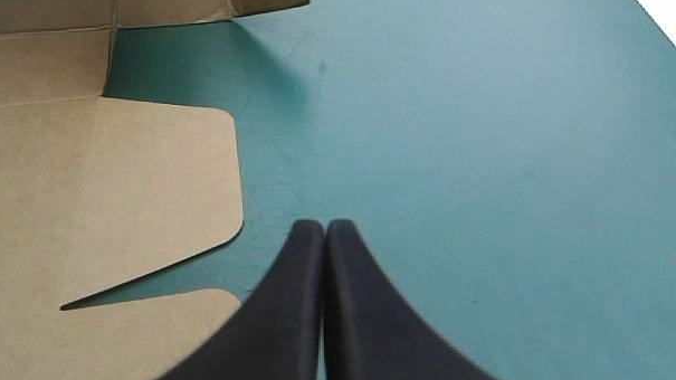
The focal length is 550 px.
side offset from the gripper to the notch near (129, 291) (cm; positive means right) = -10.2
the notch near (129, 291) vertical displacement from TCP boresight, wrist camera (cm; positive means down) = +12.0
depth of the notch near (129, 291) (cm) = 29.7
